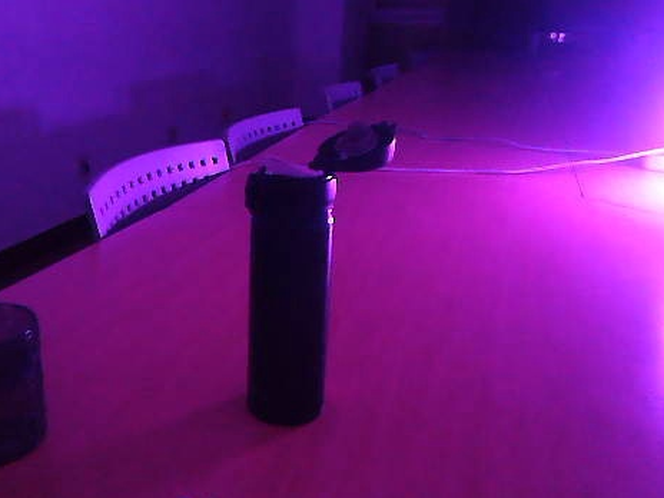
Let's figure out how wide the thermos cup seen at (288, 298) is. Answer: 6.1 centimetres
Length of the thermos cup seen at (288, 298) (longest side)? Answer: 21.0 centimetres
